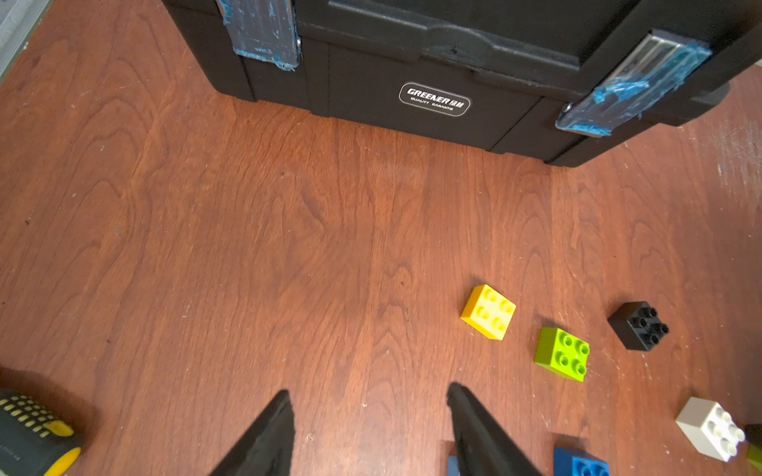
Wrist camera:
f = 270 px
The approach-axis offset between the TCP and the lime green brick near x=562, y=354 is 97 mm.
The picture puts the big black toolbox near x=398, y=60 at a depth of 187 mm.
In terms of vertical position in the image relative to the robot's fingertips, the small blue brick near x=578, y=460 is further down.
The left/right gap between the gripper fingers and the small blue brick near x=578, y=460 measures 159 mm right.
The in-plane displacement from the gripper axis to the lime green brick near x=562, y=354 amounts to 155 mm right and 92 mm down.
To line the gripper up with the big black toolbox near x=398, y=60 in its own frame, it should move 15 mm right and 109 mm up.
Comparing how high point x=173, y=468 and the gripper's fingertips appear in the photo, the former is lower.
